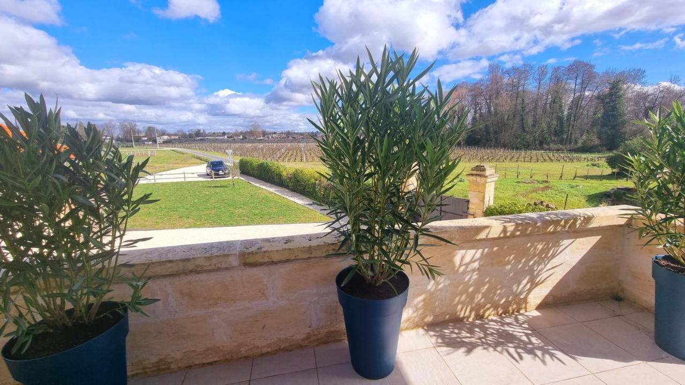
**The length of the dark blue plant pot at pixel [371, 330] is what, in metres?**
0.62 meters

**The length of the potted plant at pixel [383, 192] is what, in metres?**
1.63 meters

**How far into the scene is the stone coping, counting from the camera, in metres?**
1.97 meters

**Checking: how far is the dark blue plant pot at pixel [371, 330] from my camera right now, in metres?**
1.76 meters

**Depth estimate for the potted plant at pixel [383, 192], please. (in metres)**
1.66 meters

